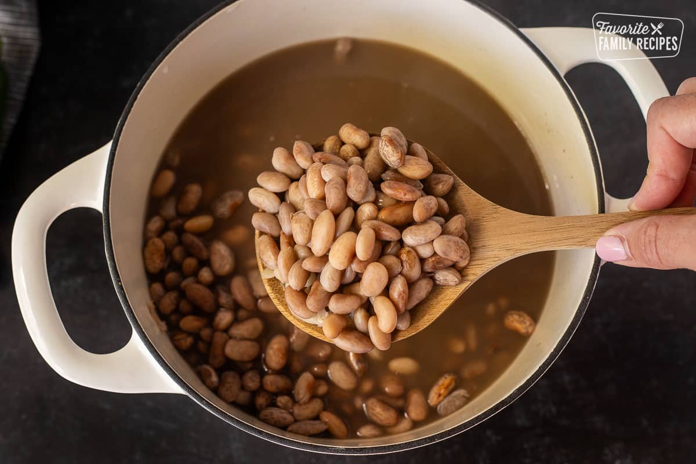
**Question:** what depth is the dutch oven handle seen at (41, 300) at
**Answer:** The dutch oven handle seen at (41, 300) lies at roughly 0.443 m from the camera.

